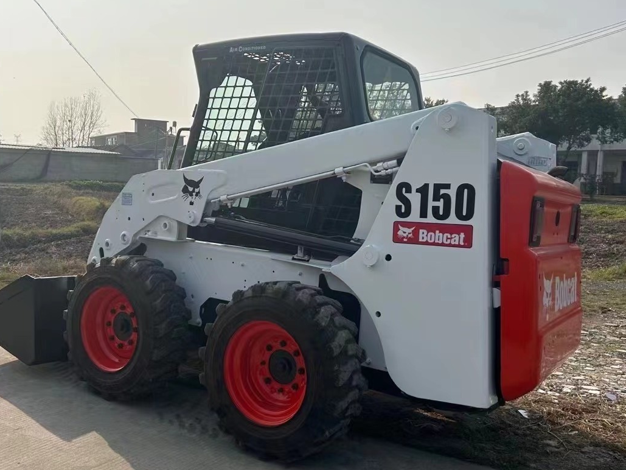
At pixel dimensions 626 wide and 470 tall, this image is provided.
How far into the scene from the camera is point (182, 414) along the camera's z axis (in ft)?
15.4

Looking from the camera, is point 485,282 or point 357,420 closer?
point 485,282

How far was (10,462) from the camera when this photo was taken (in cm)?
380

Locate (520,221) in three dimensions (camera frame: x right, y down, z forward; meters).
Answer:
(1.06, -0.07, 3.54)

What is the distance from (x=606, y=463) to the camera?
4.15m

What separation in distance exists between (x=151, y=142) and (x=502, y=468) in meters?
54.1

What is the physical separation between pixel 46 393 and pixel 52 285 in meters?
0.86

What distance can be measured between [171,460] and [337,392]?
43.4 inches

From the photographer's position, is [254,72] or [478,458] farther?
[254,72]

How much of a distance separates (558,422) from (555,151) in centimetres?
187

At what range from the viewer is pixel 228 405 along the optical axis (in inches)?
161

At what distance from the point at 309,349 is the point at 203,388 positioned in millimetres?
1883

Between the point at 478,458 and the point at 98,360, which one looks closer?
the point at 478,458

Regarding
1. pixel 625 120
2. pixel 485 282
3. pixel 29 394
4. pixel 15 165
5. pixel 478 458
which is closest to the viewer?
pixel 485 282

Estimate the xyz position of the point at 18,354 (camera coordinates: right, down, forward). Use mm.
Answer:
(-2384, 964, 5374)

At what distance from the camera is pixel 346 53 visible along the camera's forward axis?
4.56m

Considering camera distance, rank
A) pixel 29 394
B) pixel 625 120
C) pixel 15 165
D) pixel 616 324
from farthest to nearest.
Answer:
pixel 625 120 → pixel 15 165 → pixel 616 324 → pixel 29 394

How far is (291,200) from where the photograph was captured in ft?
15.3

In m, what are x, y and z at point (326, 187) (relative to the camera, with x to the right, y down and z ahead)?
(0.09, -0.32, 4.52)

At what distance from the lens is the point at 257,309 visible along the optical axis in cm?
395

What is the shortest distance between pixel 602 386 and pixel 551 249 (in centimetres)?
221

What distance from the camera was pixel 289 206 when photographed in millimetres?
4667

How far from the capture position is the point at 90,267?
16.7 ft
